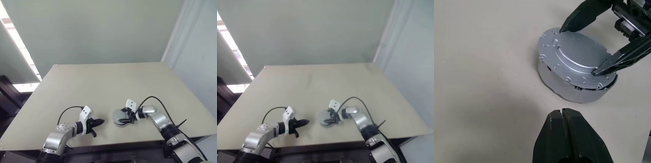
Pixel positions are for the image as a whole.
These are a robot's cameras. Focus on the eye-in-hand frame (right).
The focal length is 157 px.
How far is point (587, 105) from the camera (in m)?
0.178
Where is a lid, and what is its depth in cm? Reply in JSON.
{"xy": [576, 55], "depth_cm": 16.5}
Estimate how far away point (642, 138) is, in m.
0.174
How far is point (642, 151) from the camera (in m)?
0.166
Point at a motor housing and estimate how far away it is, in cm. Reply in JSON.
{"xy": [565, 85], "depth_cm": 15.5}
